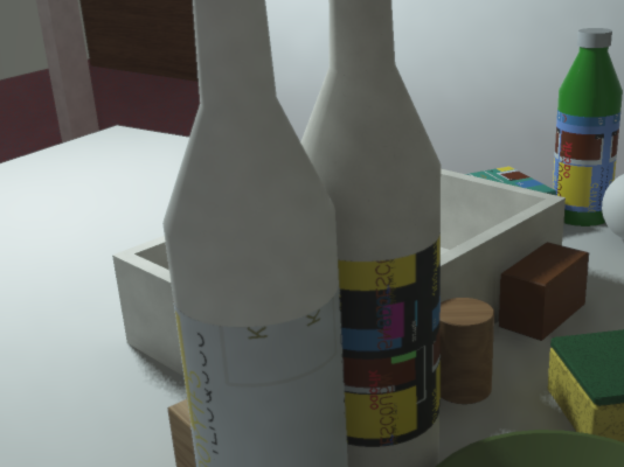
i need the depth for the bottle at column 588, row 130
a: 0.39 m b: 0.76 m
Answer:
b: 0.76 m
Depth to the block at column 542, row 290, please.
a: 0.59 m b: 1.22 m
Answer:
a: 0.59 m
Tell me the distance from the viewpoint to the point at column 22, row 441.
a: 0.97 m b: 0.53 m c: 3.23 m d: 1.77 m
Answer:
b: 0.53 m
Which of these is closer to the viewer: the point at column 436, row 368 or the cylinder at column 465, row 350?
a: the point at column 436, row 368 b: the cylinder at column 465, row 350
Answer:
a: the point at column 436, row 368
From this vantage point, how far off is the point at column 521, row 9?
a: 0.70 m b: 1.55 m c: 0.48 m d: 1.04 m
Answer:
d: 1.04 m
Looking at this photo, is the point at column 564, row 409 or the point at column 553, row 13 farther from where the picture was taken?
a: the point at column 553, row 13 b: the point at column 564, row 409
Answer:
a: the point at column 553, row 13
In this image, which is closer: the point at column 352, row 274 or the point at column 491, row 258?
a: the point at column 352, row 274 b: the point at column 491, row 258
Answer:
a: the point at column 352, row 274
